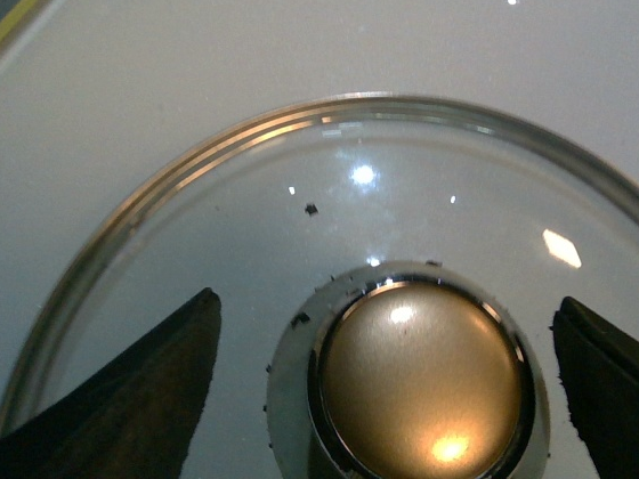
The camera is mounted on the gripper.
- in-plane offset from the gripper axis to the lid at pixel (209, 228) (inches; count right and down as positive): (-2.4, 0.9)
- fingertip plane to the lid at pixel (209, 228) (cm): 7.1
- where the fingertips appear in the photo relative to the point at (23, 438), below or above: above
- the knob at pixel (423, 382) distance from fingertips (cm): 2.1
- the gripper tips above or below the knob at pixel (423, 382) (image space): above
